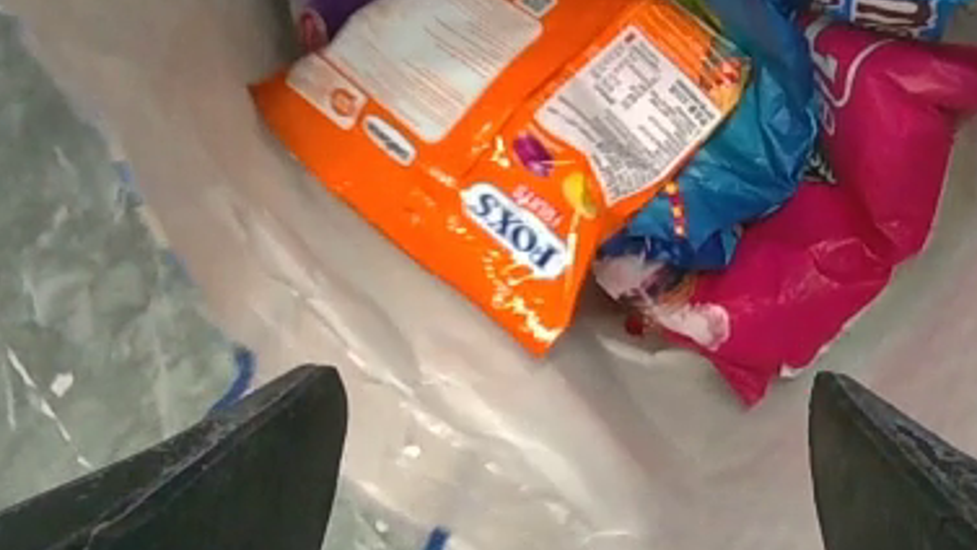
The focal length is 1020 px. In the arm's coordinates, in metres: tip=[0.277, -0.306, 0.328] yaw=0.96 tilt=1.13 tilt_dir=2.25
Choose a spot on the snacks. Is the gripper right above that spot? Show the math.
Snacks: at (540, 110)
Spot straight below the gripper: (240, 437)
Offset right in the image ≈ 0.072 m
Offset up in the image ≈ 0.112 m
Image right, in the arm's axes = (cos(yaw), sin(yaw)) = (cos(0.96), sin(0.96)) = (0.574, 0.819)
Image up, in the arm's axes = (-sin(yaw), cos(yaw)) = (-0.819, 0.574)
Move = offset right × image right + offset up × image up = 0.072 × (0.574, 0.819) + 0.112 × (-0.819, 0.574) = (-0.050, 0.123) m
Goal = tip + move = (0.277, -0.306) + (-0.050, 0.123) = (0.227, -0.183) m
Distance to move = √((-0.050)² + 0.123²) = 0.133 m
Lined up (within 0.02 m)? 0.133 ≥ 0.02, so no
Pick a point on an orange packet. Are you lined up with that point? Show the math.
Orange packet: at (488, 123)
Spot straight below the gripper: (240, 437)
Offset right in the image ≈ 0.054 m
Offset up in the image ≈ 0.106 m
Image right, in the arm's axes = (cos(yaw), sin(yaw)) = (cos(0.96), sin(0.96)) = (0.574, 0.819)
Image up, in the arm's axes = (-sin(yaw), cos(yaw)) = (-0.819, 0.574)
Move = offset right × image right + offset up × image up = 0.054 × (0.574, 0.819) + 0.106 × (-0.819, 0.574) = (-0.056, 0.105) m
Goal = tip + move = (0.277, -0.306) + (-0.056, 0.105) = (0.221, -0.201) m
Distance to move = √((-0.056)² + 0.105²) = 0.119 m
Lined up (within 0.02 m)? 0.119 ≥ 0.02, so no
